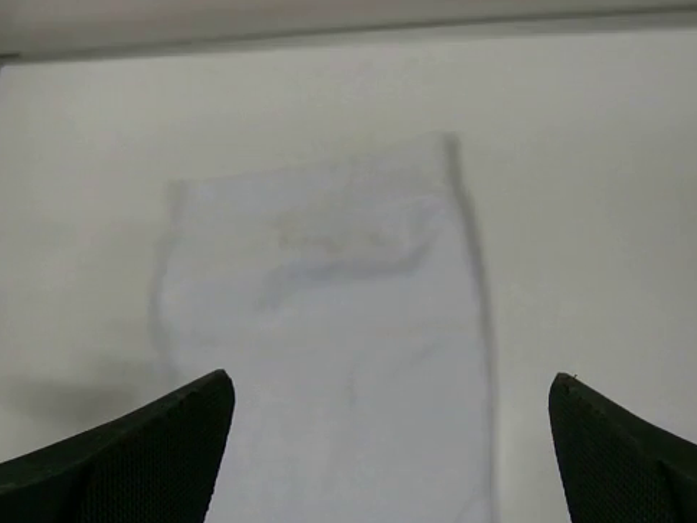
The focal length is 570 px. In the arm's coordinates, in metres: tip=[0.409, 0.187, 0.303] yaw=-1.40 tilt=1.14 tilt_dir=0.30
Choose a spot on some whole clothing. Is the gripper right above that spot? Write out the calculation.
Whole clothing: pixel (342, 388)
Where the gripper would land: (515, 432)
Offset right in the picture: about -0.138 m
Offset up in the picture: about 0.036 m
Picture right, in the arm's axes = (cos(yaw), sin(yaw)) = (cos(-1.40), sin(-1.40)) = (0.170, -0.985)
Picture up, in the arm's axes = (-sin(yaw), cos(yaw)) = (0.985, 0.170)
Move = offset right * picture right + offset up * picture up = -0.138 * (0.170, -0.985) + 0.036 * (0.985, 0.170) = (0.012, 0.142) m
Goal = tip + move = (0.409, 0.187) + (0.012, 0.142) = (0.421, 0.329) m
Distance to move = sqrt(0.012^2 + 0.142^2) = 0.143 m
Lined up (within 0.02 m)? 0.143 >= 0.02, so no
